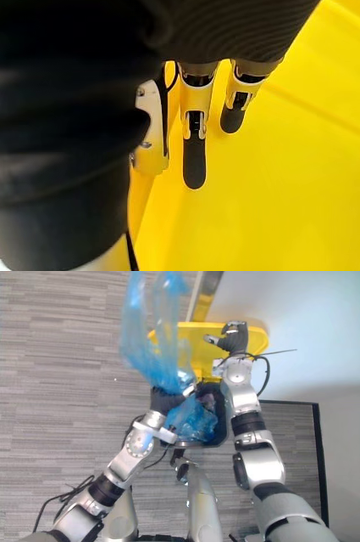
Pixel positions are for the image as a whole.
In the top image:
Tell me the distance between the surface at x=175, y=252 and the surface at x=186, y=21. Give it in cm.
around 13.5 cm
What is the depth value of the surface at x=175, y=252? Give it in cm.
around 15.5 cm
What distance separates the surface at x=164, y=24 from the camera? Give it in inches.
around 2.3 in
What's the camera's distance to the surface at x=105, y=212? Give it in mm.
around 60 mm
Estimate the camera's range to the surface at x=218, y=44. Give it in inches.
around 2.9 in
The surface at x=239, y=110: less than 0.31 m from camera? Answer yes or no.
yes
